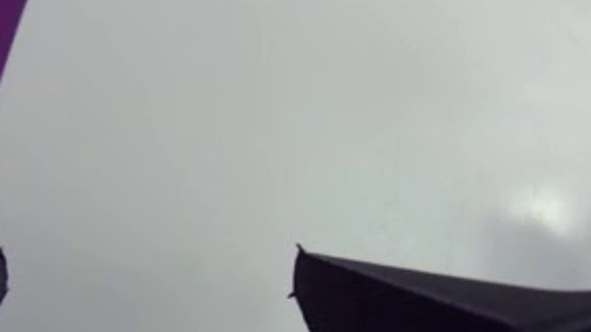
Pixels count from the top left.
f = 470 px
point (144, 308) camera distance (centimeters): 20.8
straight-line distance point (363, 245) to point (270, 61) (centimeters): 10.9
true distance point (388, 171) to point (397, 312) (centimeters): 17.9
true distance point (440, 243) to point (144, 308) (centimeters): 15.8
point (363, 245) depth (from camera) (centimeters): 23.9
distance camera to point (397, 312) (centimeters): 7.6
depth to point (357, 113) (centimeters): 25.5
point (440, 243) camera range (centimeters): 24.9
